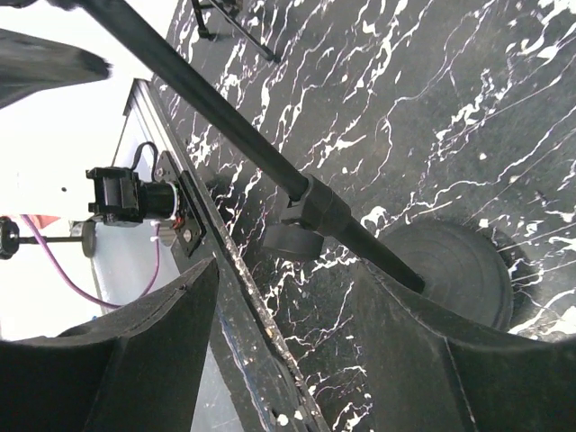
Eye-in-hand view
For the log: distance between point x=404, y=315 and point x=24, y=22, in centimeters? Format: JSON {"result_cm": 74.8}
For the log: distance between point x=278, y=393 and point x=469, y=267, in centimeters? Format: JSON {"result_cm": 30.0}
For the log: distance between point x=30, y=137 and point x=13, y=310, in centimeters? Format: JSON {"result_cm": 66.4}
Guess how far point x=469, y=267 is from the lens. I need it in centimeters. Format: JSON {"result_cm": 23.0}
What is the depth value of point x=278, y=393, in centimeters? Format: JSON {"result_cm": 42.9}
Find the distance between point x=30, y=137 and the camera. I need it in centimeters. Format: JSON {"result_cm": 71.9}
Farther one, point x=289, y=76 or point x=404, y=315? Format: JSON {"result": "point x=289, y=76"}
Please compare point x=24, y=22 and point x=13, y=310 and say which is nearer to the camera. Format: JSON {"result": "point x=24, y=22"}
